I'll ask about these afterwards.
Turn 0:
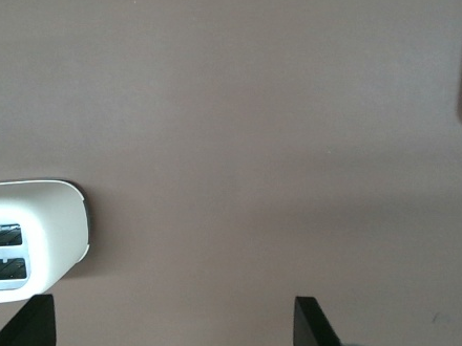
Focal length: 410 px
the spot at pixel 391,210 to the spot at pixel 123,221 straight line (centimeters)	41.8
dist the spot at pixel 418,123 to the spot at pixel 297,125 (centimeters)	18.2
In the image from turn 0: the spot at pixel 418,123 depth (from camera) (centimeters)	63.5
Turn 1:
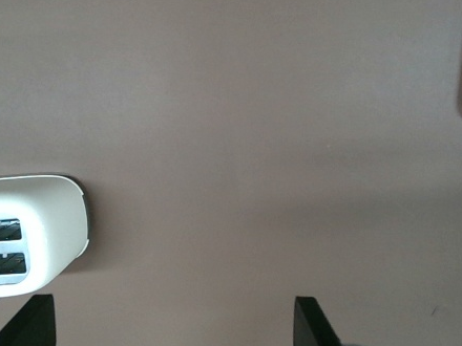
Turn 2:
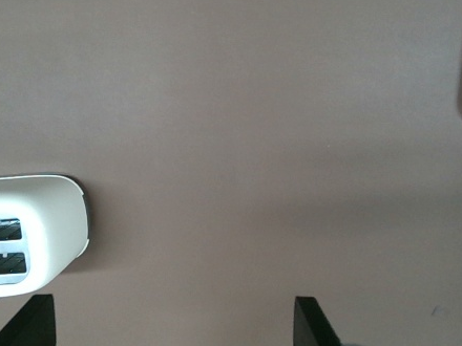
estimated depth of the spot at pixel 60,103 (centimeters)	60.6
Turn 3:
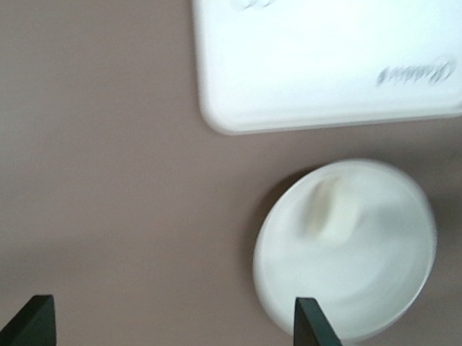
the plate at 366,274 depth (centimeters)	46.7
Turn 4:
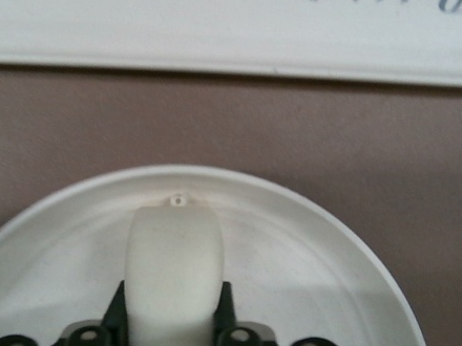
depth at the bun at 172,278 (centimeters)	13.2
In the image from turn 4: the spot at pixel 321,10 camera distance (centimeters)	17.8
